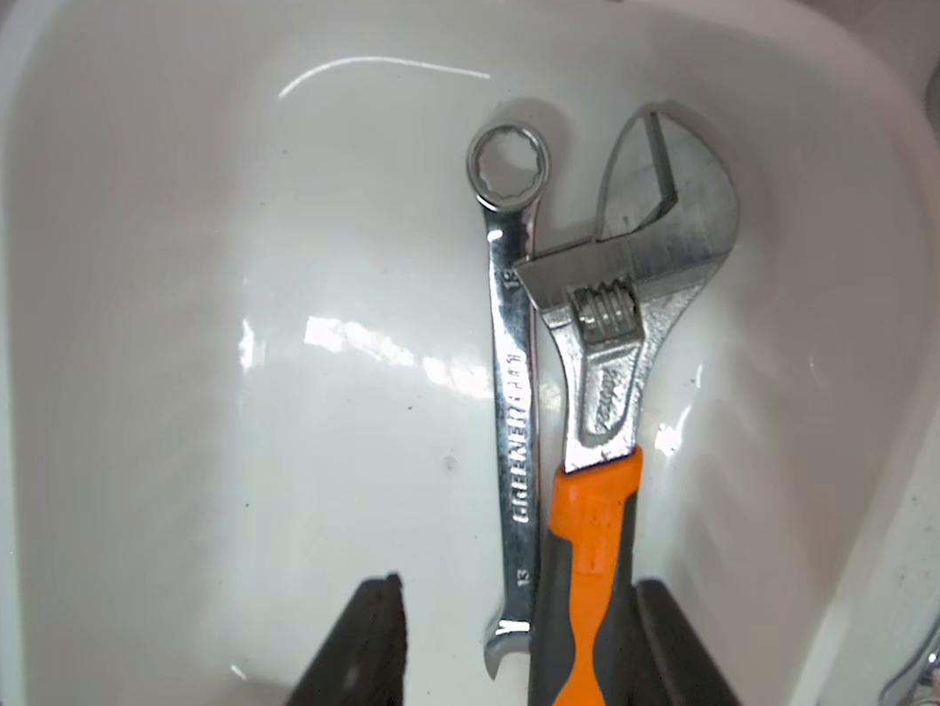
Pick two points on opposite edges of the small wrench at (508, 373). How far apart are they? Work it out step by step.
Physical span ≈ 16.0 cm
Edges: (508, 123), (508, 652)
Span in pixels = 652 − 123 = 529 px
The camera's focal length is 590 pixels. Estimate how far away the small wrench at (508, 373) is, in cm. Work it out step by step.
Distance from the camera = focal length × physical span / span in pixels = 590 × 16.0 / 529 = 17.8 cm
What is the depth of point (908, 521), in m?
0.186
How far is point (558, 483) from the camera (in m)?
0.170
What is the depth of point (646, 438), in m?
0.183
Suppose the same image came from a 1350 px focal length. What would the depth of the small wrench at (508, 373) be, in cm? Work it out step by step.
Distance from the camera = focal length × physical span / span in pixels = 1350 × 16.0 / 529 = 40.8 cm
